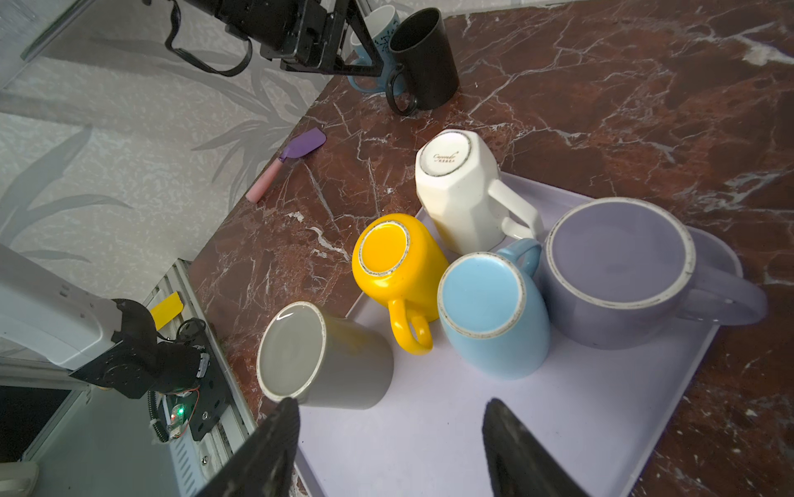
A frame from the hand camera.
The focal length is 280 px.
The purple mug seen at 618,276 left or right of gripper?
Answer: right
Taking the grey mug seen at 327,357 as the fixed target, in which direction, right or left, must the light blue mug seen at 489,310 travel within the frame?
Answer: left
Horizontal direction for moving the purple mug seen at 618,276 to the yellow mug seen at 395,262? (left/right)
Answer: left
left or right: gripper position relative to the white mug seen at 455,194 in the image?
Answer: left
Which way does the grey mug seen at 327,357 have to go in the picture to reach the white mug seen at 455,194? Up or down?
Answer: up
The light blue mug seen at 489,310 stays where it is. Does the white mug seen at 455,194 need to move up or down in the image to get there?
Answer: down
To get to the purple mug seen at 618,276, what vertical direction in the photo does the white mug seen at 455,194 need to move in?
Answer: down
